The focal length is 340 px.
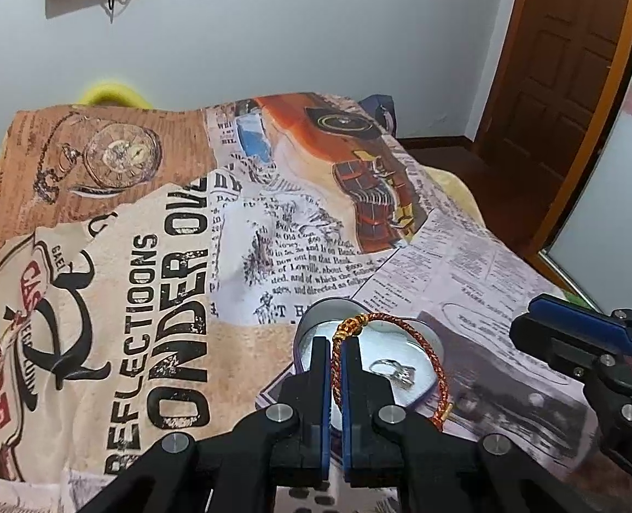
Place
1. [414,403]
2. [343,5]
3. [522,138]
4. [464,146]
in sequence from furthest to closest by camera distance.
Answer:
[464,146], [522,138], [343,5], [414,403]

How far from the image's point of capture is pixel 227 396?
19.9cm

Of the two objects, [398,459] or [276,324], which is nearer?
[398,459]

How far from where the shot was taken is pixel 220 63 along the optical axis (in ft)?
3.677

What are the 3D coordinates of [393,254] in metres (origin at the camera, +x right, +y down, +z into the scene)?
(0.076, -0.003, 0.323)

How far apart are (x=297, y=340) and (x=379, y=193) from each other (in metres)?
0.267

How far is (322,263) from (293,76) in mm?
1267

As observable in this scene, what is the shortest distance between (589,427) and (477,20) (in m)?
2.079

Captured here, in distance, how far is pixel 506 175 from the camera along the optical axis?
180.8 cm

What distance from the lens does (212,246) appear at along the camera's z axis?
0.280 metres

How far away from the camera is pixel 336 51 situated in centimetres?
128.9

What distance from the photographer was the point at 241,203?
31.5cm

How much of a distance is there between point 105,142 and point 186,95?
2.867 ft

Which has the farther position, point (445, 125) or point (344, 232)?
point (445, 125)

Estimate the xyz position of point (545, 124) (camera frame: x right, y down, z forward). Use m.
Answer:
(1.258, -0.744, 1.444)

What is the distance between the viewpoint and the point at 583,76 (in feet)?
3.692

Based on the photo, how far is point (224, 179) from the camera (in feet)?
1.160

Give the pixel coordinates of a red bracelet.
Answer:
(406, 334)
